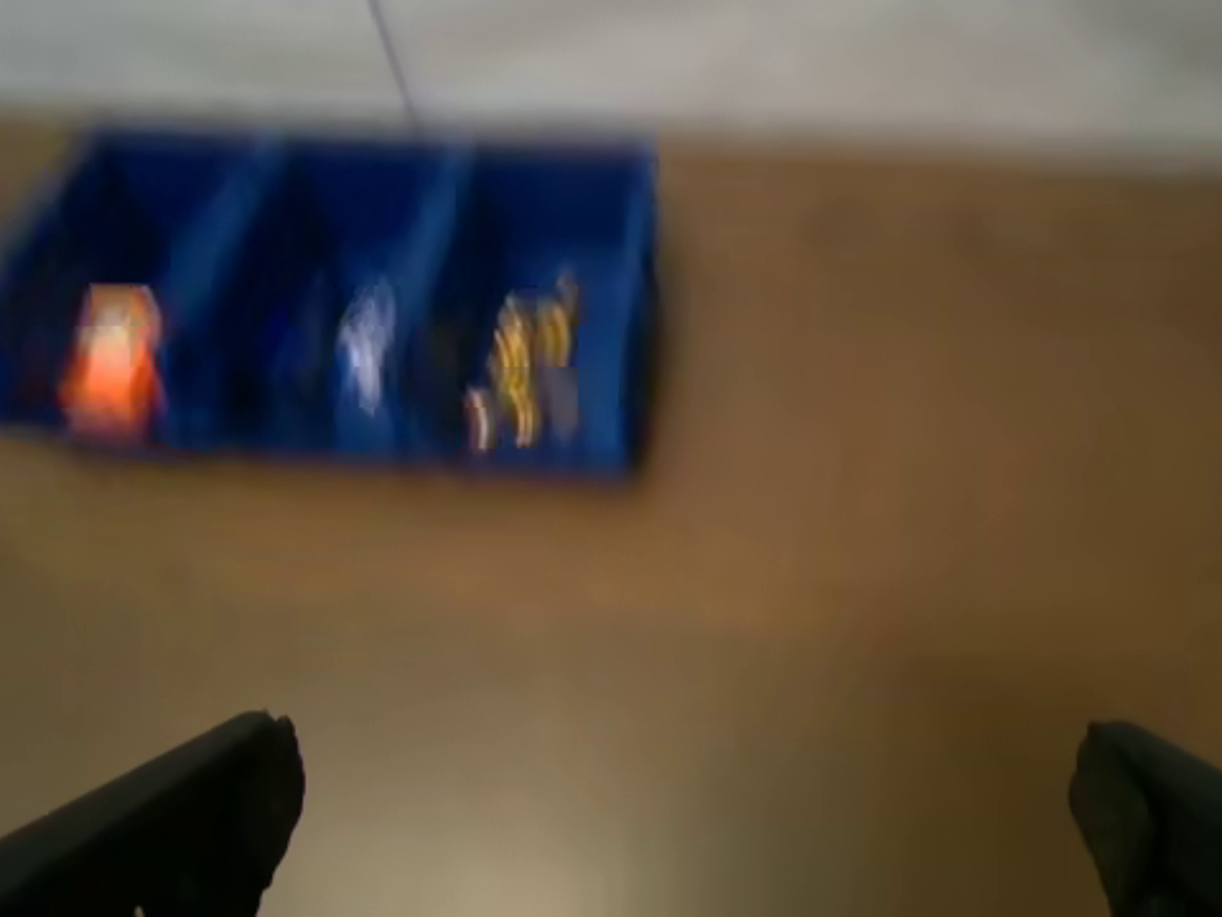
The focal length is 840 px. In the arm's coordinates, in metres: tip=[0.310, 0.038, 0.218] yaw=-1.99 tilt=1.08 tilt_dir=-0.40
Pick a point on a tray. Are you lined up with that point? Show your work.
Tray: pixel (334, 255)
Spot straight below the gripper: (711, 915)
Error right in the image ≈ -0.215 m
Error up in the image ≈ 0.321 m
Image right, in the arm's axes = (cos(yaw), sin(yaw)) = (cos(-1.99), sin(-1.99)) = (-0.407, -0.913)
Image up, in the arm's axes = (-sin(yaw), cos(yaw)) = (0.913, -0.407)
Move = error right · image right + error up · image up = -0.215 · (-0.407, -0.913) + 0.321 · (0.913, -0.407) = (0.381, 0.066) m
New position = tip + move = (0.310, 0.038) + (0.381, 0.066) = (0.691, 0.104) m
Distance to move = √(0.381² + 0.066²) = 0.387 m
Lined up (within 0.02 m)? 0.387 ≥ 0.02, so no
